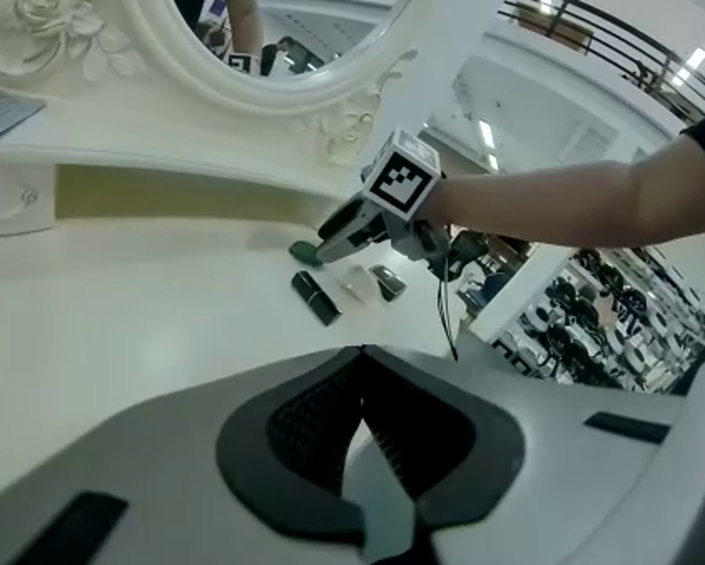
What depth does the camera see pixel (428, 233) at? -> Approximately 32.5 cm.
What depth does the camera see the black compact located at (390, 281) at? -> Approximately 43.7 cm.
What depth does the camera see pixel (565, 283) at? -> Approximately 219.2 cm.
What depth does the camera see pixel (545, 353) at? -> Approximately 232.3 cm.
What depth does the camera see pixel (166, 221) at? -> Approximately 25.9 cm.
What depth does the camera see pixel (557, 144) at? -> Approximately 250.9 cm.
